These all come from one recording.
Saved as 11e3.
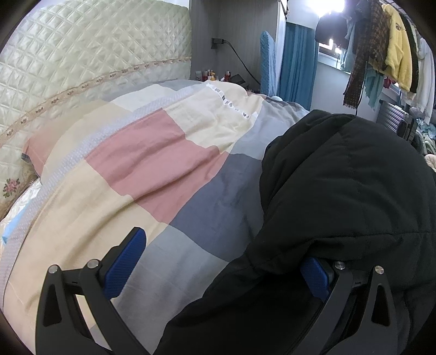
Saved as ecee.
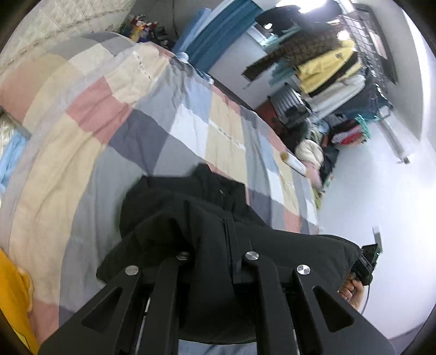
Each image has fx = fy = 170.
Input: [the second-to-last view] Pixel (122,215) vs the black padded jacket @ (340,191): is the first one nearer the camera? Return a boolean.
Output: False
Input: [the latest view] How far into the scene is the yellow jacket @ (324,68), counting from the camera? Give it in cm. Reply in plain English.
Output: The photo places the yellow jacket @ (324,68) at a depth of 91.4 centimeters.
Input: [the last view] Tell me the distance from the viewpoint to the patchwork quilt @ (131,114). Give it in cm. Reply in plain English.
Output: Seen from the camera, the patchwork quilt @ (131,114) lies at a depth of 45.8 centimeters.
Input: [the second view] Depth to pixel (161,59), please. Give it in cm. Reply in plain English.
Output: Measured from the camera, pixel (161,59) is 63.3 centimeters away.
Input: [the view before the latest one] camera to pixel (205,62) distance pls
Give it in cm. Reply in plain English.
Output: The distance between the lens and pixel (205,62) is 91.7 centimeters.
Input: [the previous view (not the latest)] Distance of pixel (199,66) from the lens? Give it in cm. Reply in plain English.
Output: The camera sees pixel (199,66) at a depth of 87.7 centimeters.
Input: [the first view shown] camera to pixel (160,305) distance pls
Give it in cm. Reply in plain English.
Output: Measured from the camera, pixel (160,305) is 11.0 centimeters away.
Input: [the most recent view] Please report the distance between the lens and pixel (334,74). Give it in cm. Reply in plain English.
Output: Measured from the camera, pixel (334,74) is 90.5 centimeters away.
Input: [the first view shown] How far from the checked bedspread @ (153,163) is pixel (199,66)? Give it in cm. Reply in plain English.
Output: The real-world distance between pixel (199,66) and the checked bedspread @ (153,163) is approximately 93.1 centimeters.
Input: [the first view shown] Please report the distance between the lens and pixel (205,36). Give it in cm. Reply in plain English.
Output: The estimated depth of pixel (205,36) from the camera is 78.5 centimeters.
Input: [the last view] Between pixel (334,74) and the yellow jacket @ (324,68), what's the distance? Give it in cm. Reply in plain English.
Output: A straight line from pixel (334,74) to the yellow jacket @ (324,68) would be 9.9 centimeters long.
